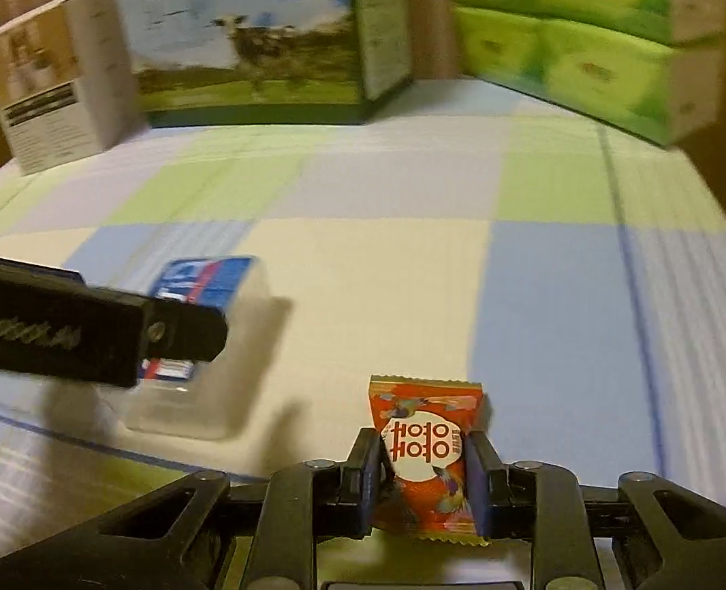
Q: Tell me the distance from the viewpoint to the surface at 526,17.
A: About 38.9 cm
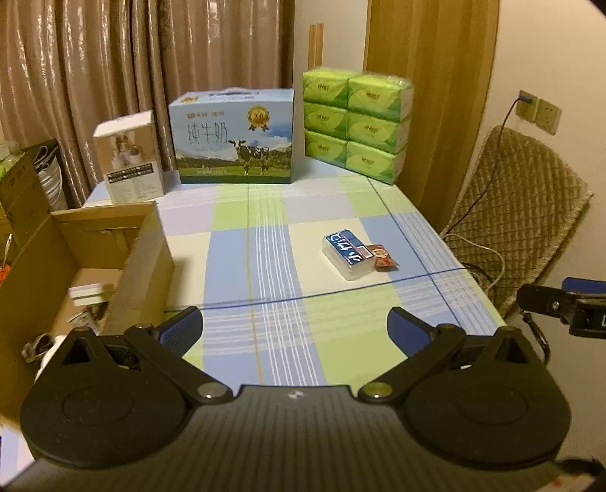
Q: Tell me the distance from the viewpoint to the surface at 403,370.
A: About 6.8 cm
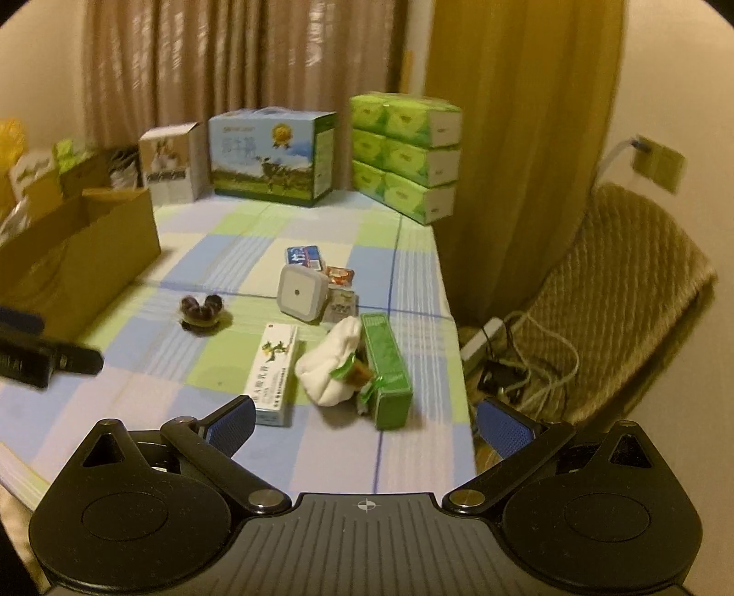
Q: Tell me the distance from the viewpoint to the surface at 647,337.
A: About 47.0 cm
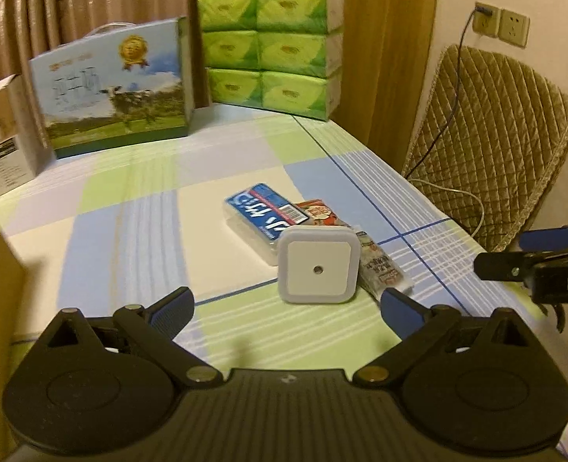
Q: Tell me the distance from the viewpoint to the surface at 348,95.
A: About 68.6 cm
